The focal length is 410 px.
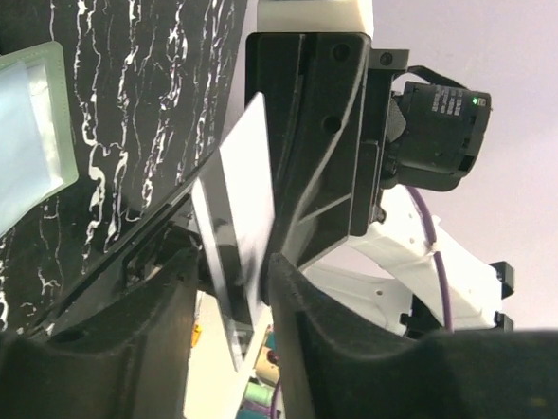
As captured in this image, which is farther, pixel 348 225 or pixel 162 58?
pixel 162 58

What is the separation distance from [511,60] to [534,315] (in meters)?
0.461

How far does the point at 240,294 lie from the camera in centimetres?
14.0

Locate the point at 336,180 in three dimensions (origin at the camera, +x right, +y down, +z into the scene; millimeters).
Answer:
(29, -15, 210)

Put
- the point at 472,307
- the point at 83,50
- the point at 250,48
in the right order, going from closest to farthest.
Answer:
the point at 250,48, the point at 83,50, the point at 472,307

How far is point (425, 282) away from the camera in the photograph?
1.298 ft

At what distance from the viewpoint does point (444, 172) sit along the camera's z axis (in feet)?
0.914

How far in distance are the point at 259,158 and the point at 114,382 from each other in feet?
0.336

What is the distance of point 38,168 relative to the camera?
24.5cm

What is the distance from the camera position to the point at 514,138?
0.667 m

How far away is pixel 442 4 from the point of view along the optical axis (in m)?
0.613

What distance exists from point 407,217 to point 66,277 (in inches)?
12.15

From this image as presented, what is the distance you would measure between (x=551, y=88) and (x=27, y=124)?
689mm

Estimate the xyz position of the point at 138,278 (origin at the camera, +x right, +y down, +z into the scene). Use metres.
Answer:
(-0.181, 0.088, 0.512)

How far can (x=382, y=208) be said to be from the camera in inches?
13.55

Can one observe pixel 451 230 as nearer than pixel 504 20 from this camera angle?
No

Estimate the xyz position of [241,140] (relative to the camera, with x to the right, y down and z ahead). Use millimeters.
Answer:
(-12, -21, 125)

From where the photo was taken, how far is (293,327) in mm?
79

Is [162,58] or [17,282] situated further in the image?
[162,58]

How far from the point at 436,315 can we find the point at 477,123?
23.7 centimetres

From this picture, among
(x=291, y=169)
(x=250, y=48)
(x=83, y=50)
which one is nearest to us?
(x=291, y=169)

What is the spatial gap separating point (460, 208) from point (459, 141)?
1.632 ft

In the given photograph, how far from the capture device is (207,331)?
701 millimetres
